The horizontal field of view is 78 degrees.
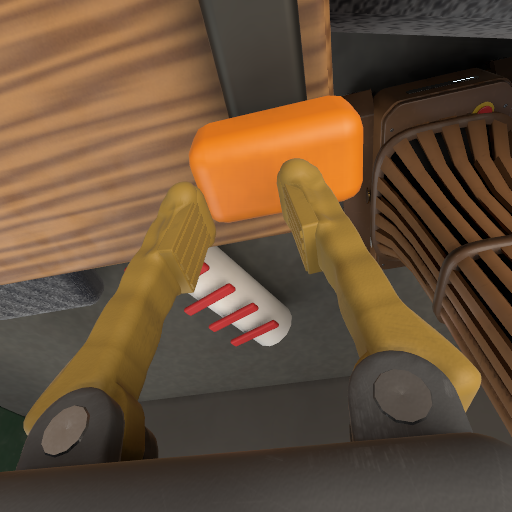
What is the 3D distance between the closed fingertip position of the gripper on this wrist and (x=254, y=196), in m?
0.033

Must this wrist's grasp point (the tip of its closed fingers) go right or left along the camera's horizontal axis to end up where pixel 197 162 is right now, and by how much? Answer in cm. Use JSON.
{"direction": "left", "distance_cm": 2.4}

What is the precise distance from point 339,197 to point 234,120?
69 millimetres

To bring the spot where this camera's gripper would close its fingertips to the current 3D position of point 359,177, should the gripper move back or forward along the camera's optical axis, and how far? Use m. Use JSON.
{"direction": "forward", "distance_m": 0.030}

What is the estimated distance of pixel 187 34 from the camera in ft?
0.659

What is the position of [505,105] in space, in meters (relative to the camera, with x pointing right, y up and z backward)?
(0.566, 0.341, -0.713)

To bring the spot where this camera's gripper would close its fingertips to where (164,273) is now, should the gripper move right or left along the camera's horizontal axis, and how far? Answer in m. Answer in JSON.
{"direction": "left", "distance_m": 0.025}

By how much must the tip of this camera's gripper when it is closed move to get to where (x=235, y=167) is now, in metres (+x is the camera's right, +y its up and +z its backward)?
(-0.005, 0.021, -0.021)

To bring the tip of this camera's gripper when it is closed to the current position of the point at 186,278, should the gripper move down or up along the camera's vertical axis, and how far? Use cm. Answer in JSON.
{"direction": "down", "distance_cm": 3.1}

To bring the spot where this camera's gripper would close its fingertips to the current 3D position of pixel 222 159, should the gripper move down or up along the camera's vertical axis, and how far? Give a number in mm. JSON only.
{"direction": "up", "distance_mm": 24}

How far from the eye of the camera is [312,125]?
0.147 meters

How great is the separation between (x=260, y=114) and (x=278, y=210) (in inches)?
2.01

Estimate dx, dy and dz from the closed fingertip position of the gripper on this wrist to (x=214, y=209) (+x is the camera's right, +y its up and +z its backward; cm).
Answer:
(-1.8, 0.3, -3.8)

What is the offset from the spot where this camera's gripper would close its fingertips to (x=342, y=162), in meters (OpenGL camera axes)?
(0.047, 0.023, -0.020)

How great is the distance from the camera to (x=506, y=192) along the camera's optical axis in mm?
636

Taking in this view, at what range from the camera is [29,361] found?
68.30 inches

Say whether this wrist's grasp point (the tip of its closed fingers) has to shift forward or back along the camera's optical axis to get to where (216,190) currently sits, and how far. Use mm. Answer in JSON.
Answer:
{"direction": "forward", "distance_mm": 29}

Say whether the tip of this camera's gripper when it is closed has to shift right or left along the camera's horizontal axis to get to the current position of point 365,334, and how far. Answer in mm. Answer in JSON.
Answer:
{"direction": "right", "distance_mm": 29}

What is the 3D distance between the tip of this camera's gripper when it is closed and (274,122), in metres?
0.048

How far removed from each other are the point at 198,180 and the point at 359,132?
0.082 metres
